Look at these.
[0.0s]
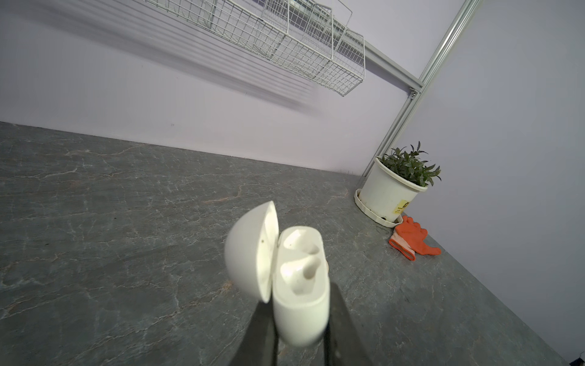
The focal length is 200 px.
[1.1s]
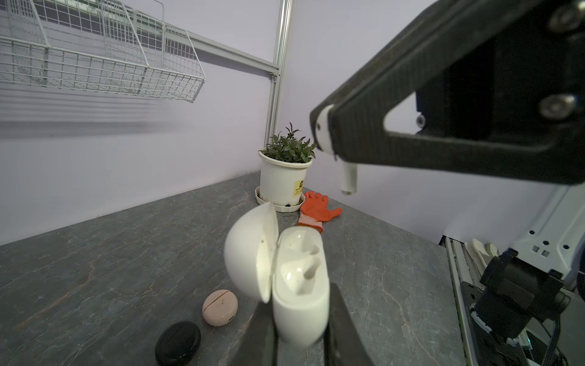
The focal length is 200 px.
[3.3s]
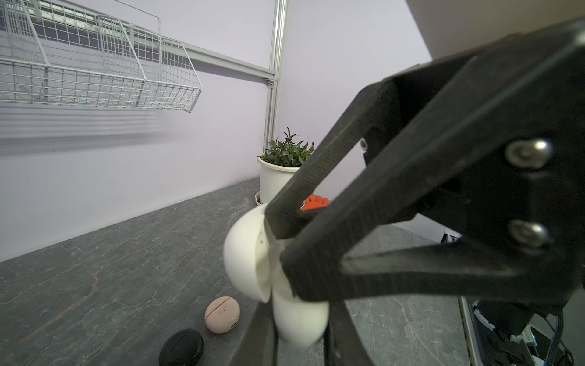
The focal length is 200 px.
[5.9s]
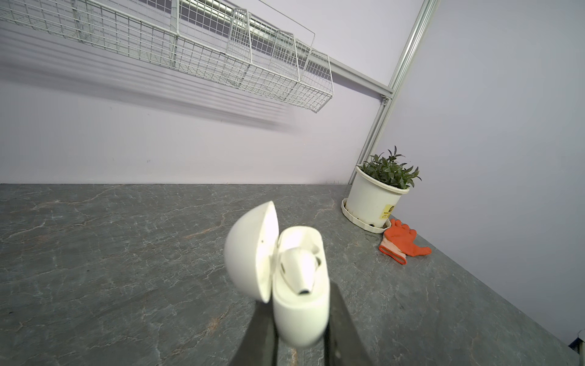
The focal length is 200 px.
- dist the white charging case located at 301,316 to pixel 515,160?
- 31.6 in
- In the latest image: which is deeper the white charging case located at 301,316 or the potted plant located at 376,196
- the potted plant
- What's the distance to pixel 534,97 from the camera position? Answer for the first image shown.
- 22.5 in
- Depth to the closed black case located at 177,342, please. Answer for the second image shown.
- 10.0 in
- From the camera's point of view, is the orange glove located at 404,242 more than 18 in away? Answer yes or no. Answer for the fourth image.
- yes
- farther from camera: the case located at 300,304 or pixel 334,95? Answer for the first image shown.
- pixel 334,95
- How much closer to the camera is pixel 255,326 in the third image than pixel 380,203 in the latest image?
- 20.6 in
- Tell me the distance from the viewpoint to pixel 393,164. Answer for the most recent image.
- 22.9 in
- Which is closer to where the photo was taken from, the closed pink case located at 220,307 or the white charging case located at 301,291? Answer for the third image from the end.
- the white charging case
